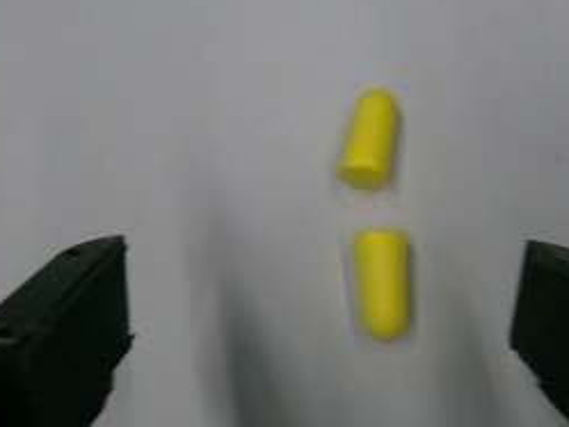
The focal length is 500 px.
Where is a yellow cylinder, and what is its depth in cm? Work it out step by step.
Pixel: (364, 165)
Edges: (361, 188), (380, 90)
Apparent size = √((380 − 361)² + (188 − 90)²) = 100 px
Real size ≈ 2.5 cm
Depth = focal length × real size / apparent size = 500 × 2.5 / 100 = 12.5 cm
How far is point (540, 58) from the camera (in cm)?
13.3
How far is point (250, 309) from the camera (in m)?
0.127
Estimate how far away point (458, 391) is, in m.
0.115
